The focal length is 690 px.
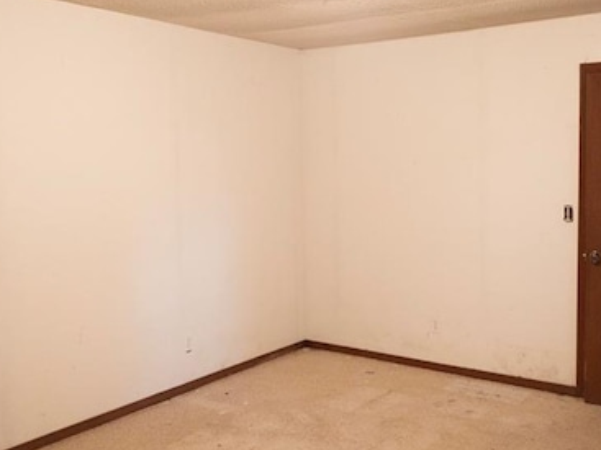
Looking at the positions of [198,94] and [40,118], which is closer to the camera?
[40,118]

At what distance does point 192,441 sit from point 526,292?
2.32 metres

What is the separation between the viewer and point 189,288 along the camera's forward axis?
4.63 meters

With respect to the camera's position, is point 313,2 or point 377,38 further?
point 377,38

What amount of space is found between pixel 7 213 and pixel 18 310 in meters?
0.51

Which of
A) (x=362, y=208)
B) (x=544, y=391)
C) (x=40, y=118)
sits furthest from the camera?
(x=362, y=208)

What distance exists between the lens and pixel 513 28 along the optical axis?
4.41 metres

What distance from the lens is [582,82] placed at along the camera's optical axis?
4162mm

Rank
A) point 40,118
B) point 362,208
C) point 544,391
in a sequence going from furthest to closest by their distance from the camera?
point 362,208 → point 544,391 → point 40,118

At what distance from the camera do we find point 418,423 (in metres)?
3.99

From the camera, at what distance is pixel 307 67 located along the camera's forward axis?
5490mm

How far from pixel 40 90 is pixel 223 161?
1466 mm

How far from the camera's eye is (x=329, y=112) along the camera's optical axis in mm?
5395

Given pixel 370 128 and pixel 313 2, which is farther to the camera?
pixel 370 128

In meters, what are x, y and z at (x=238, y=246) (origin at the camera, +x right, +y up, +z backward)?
(-0.45, -0.15, -5.03)

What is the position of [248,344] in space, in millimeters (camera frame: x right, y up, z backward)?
(-383, -881, -5147)

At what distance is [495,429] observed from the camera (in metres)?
3.87

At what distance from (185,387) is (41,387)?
1.06 meters

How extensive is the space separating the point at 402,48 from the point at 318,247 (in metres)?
1.72

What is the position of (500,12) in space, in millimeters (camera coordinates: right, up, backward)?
(1192, 1270, -4010)

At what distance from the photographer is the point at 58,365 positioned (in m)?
3.86

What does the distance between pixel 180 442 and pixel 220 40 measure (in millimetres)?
2635

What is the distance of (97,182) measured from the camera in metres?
4.01
